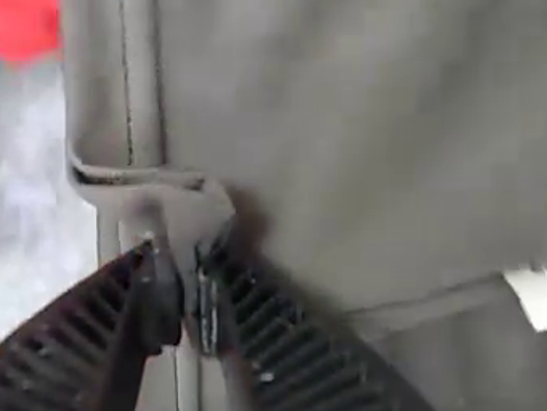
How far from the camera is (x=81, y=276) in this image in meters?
0.17

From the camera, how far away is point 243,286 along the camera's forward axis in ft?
0.39

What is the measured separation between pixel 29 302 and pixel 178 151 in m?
0.07

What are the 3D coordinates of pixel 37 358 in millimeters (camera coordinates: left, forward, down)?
(31, 96, 20)

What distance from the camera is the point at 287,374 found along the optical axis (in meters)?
0.10

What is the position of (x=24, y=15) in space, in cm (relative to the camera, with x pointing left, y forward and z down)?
(4.7, 13.3, -3.6)

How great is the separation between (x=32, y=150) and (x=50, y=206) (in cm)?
1.4

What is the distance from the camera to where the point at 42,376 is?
0.09 meters

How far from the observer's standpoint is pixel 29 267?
170 mm

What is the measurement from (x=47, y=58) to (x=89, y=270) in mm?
50

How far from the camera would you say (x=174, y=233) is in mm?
126

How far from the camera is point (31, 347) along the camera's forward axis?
9.9 cm

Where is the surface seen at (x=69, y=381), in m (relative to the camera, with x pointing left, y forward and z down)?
(0.026, 0.093, 0.022)

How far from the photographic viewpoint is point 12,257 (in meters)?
0.17

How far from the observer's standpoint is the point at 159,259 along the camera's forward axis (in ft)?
0.40
